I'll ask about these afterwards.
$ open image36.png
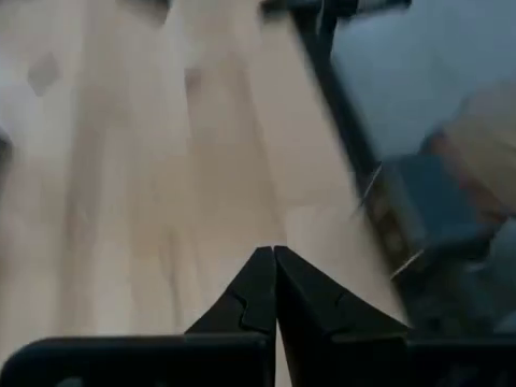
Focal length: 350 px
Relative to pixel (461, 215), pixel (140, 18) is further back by 17.0cm.
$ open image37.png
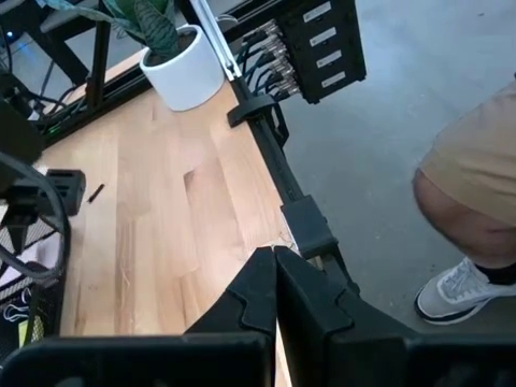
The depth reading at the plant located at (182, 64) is 44.6cm.
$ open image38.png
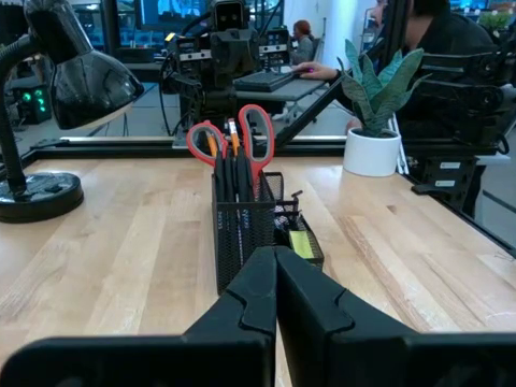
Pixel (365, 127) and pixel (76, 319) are 57.4cm apart.
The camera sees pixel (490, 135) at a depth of 79.5cm.
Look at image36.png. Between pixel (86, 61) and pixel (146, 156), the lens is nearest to pixel (146, 156).
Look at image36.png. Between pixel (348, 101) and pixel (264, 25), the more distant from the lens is pixel (264, 25).
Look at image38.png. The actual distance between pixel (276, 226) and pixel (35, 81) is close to 478.1cm.
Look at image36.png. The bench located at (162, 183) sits 21.3cm from the camera.
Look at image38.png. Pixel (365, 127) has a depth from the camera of 67.3cm.
